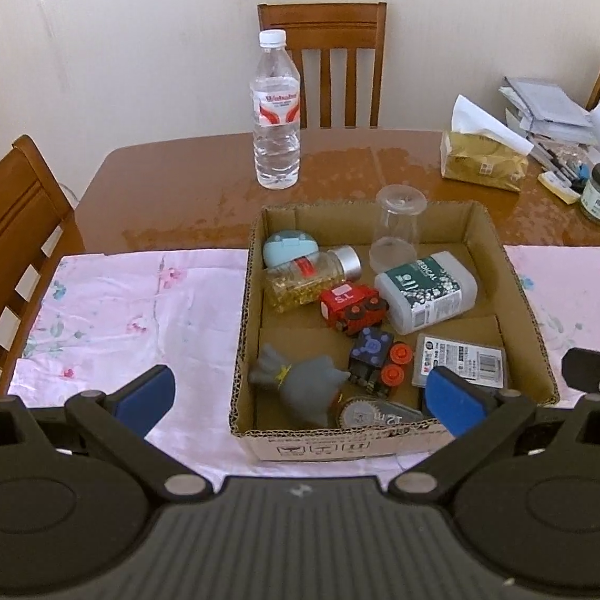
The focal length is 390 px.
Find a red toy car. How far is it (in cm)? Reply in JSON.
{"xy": [350, 308], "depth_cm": 35.1}
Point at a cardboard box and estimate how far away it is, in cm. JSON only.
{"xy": [502, 318], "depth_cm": 35.6}
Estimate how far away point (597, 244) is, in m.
0.47
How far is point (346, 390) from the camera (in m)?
0.33
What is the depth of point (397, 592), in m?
0.04
